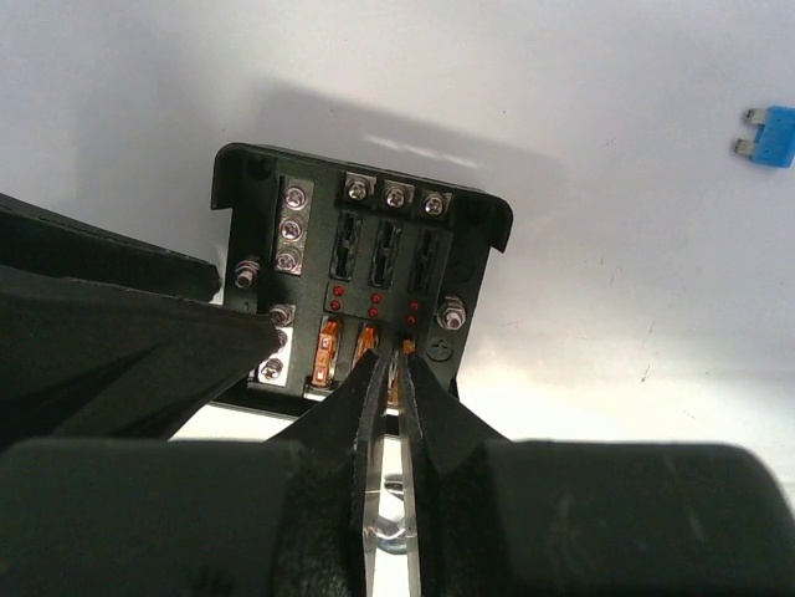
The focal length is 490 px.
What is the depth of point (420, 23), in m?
0.155
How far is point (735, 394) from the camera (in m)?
0.194
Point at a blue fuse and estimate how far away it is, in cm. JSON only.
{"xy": [772, 148], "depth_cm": 16.2}
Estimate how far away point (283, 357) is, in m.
0.162
